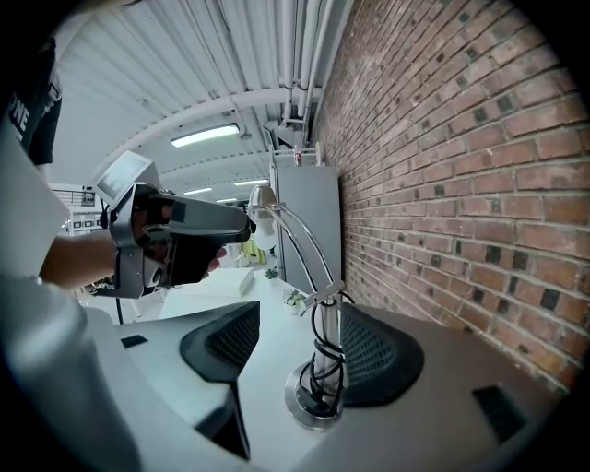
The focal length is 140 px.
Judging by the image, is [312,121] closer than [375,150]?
No

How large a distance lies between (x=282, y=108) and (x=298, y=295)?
2.628 meters

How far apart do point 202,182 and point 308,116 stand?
407.6 centimetres

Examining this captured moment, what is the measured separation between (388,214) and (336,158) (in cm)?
89.9

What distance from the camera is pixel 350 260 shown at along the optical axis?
3.681ft

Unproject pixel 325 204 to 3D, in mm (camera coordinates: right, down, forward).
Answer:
(242, -252, 1099)

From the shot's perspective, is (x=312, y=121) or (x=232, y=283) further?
(x=312, y=121)

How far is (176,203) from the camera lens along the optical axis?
0.109 metres

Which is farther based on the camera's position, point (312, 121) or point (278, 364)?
point (312, 121)

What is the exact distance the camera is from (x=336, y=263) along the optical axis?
1167 millimetres

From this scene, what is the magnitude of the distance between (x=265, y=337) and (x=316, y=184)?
1045 millimetres

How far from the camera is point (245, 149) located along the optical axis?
3027 millimetres

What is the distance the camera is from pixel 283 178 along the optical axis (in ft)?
3.460

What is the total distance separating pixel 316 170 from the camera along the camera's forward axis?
1.061m

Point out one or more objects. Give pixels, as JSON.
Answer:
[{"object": "black cord", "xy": [319, 379]}]

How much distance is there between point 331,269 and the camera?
116.9 centimetres

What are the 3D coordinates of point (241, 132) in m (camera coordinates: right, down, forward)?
(-0.891, -1.671, 1.869)

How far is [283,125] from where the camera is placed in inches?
74.46
